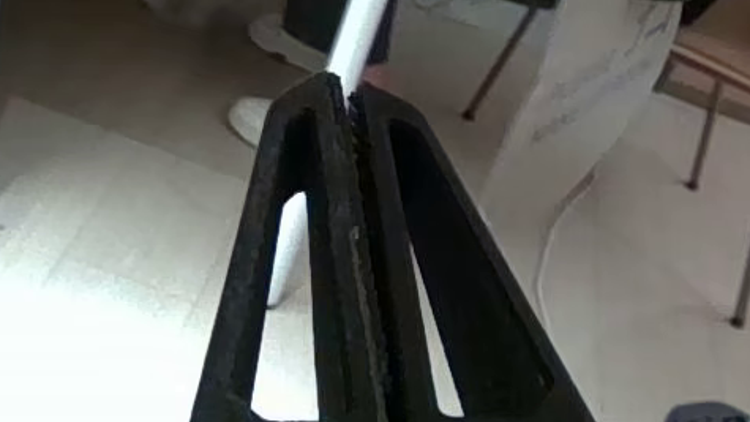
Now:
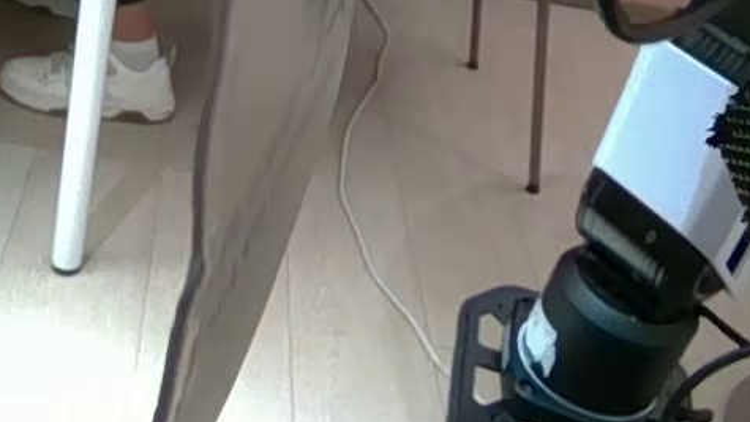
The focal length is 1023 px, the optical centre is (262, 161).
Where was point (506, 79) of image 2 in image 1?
[726, 206]
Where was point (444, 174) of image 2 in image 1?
[646, 289]
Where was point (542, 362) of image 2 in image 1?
out of view
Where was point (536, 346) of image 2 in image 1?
out of view
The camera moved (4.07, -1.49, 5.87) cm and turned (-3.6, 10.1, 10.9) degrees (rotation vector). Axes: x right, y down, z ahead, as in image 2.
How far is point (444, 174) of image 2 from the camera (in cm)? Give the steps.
In image 1: (646, 289)
Lens distortion: small
With the camera's turn undone = (646, 289) rotated by (3.6, -10.1, -10.9) degrees = (461, 165)
Parallax in x = 461 − 444 = 17 px
Pixels from centre = 461 − 262 = 199 px
Depth = (focal length × move right − pixels from centre × move ahead) ÷ parallax = (1023 × 4.07 − 199 × 5.87) ÷ 17 = (4163.61 − 1168.13) ÷ 17 = 2995.48 ÷ 17 = 176.2 cm
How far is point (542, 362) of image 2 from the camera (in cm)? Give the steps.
In image 1: out of view, so can't triangulate
Estimated depth ≈ 60.2 cm
